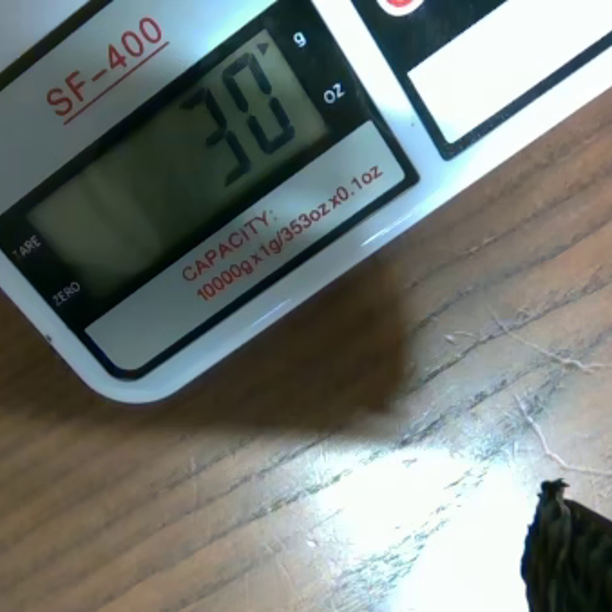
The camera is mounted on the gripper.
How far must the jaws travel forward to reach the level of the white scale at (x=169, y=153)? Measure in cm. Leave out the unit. 3.4
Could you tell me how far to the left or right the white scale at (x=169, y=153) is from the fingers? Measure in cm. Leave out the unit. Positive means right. -1.4
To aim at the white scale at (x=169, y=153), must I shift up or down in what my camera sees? up
